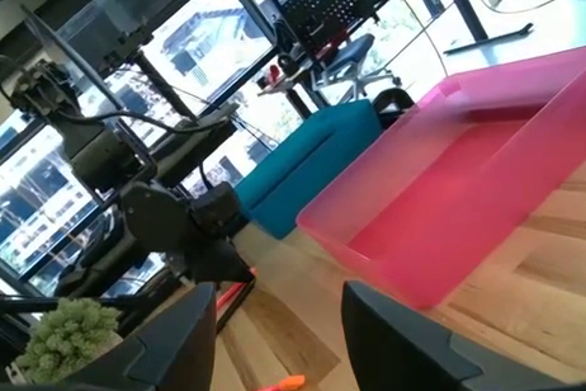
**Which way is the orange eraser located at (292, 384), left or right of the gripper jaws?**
right

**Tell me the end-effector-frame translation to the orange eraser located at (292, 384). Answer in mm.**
right by 30; down by 203; forward by 198

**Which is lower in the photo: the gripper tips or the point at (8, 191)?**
The gripper tips.

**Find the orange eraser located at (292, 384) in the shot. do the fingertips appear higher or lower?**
Higher.

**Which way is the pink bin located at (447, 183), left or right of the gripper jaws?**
right

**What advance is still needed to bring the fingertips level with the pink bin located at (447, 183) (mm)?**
341

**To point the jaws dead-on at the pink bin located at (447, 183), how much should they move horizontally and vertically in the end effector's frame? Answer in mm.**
right by 208; down by 56

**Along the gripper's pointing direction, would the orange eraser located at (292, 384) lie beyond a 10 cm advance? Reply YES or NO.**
YES.

